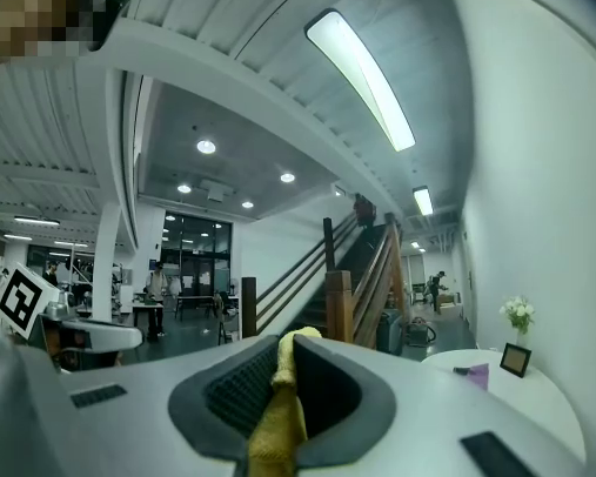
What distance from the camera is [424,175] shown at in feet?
7.429

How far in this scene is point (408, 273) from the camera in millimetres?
5174

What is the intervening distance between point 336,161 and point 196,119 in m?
3.537

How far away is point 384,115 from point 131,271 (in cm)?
778.7

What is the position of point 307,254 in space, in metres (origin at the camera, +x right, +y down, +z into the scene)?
(0.182, 0.303, 3.377)

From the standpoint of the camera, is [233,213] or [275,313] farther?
[233,213]

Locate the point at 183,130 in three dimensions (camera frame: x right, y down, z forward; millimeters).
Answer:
(-2665, -2619, 3414)

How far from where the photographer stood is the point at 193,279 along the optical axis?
19.714 ft

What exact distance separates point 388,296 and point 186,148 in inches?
229.02

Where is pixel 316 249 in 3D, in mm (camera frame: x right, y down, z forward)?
(387, 227, 3618)

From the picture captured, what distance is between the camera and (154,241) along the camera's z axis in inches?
220.02

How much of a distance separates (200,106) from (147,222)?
197.02 inches

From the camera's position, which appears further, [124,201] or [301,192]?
[301,192]

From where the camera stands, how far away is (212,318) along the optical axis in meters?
4.777

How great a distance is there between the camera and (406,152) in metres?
1.841

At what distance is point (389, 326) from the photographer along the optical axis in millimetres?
2122

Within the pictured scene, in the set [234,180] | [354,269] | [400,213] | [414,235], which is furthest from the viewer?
[234,180]

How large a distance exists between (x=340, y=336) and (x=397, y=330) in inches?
64.72

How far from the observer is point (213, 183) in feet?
18.864

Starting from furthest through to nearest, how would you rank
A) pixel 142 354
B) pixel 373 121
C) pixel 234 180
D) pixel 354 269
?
pixel 234 180 → pixel 354 269 → pixel 142 354 → pixel 373 121

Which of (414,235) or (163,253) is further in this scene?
(163,253)

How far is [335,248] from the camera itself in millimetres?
4060

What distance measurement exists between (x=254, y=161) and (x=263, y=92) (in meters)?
4.239
